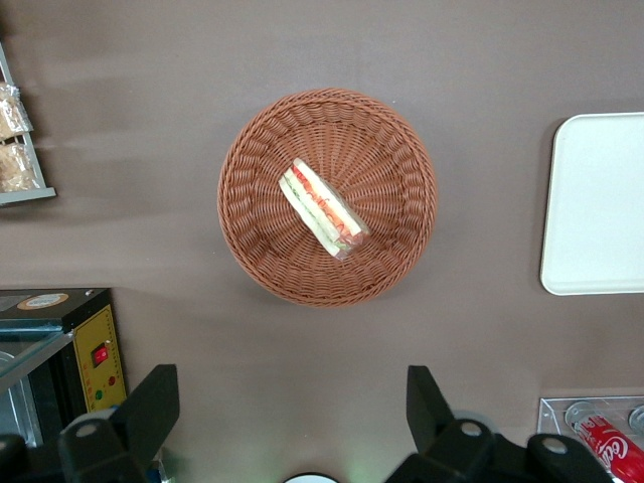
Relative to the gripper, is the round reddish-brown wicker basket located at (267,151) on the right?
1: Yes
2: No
2

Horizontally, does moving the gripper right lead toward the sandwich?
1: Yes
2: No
1

